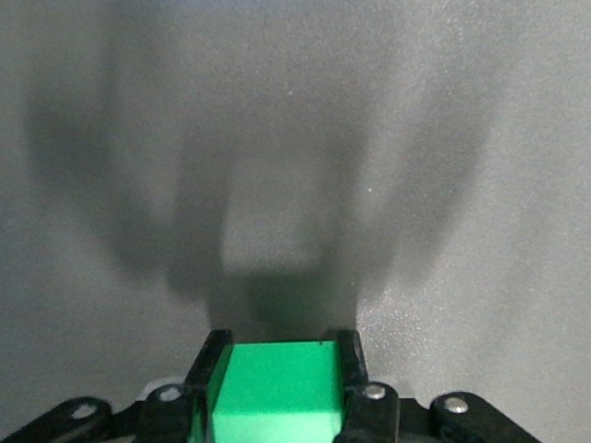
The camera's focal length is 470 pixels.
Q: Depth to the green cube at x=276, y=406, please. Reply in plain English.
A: Estimated at 128mm.
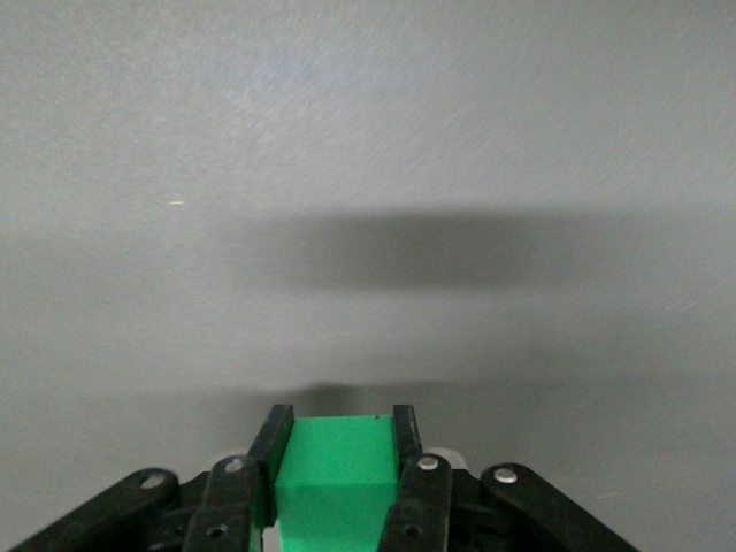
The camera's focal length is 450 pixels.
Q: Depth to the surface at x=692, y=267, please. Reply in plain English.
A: Estimated at 168mm.
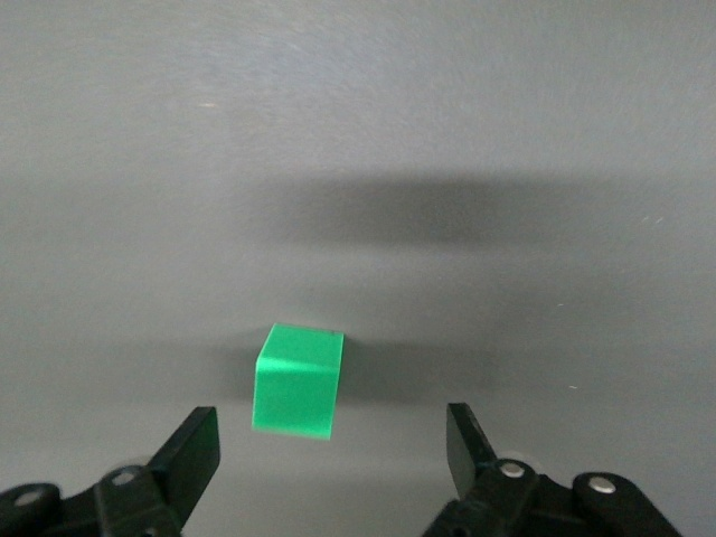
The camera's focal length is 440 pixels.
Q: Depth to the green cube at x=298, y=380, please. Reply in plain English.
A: Estimated at 178mm.
